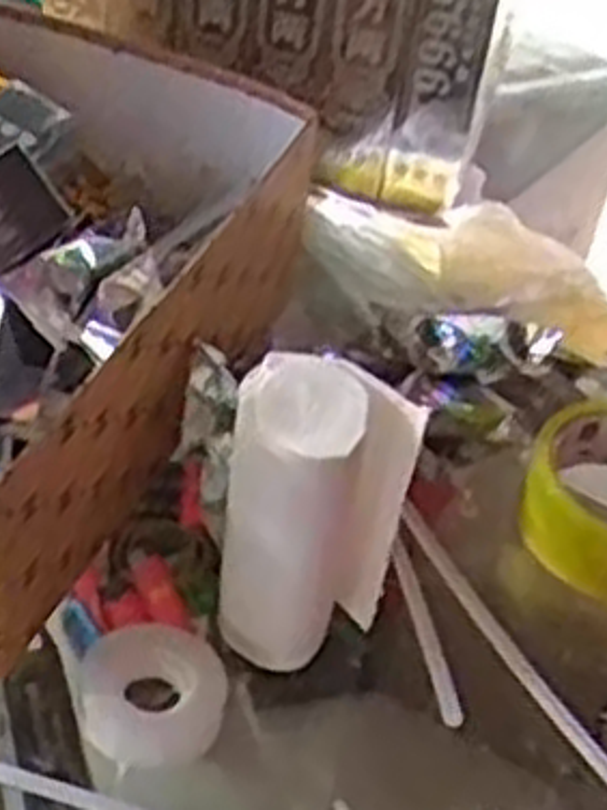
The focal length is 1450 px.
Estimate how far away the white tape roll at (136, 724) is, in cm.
58.1
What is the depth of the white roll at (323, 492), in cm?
57.0
